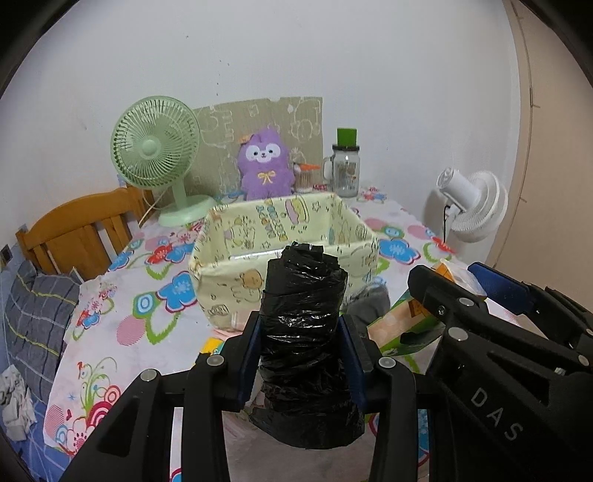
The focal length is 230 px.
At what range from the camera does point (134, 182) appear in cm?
40.4

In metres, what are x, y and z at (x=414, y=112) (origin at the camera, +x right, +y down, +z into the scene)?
(0.406, -0.516, 0.603)

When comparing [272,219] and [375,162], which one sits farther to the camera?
[375,162]

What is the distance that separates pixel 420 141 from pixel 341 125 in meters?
0.319

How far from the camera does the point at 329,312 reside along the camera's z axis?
4.05 inches

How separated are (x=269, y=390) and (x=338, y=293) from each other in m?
0.058

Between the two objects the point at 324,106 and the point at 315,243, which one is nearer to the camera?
the point at 315,243

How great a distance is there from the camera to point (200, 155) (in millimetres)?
595

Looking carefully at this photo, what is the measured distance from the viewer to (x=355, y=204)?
1.829 feet

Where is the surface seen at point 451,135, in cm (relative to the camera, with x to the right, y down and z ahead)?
(60.9, -49.4, 65.9)

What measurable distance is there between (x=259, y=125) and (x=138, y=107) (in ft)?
1.182

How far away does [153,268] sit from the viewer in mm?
363

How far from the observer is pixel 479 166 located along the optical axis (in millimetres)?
748

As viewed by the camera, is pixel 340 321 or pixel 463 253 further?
pixel 463 253

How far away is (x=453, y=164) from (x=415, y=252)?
67.6cm

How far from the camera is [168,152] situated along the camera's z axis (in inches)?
15.12

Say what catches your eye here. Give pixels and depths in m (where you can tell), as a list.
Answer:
- glass jar [346,166]
- yellow fabric box [231,281]: 0.213 m
- tissue pack [408,319]: 0.124 m
- green fan [157,155]: 0.374 m
- purple plush toy [265,166]: 0.543 m

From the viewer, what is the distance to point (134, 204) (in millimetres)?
584
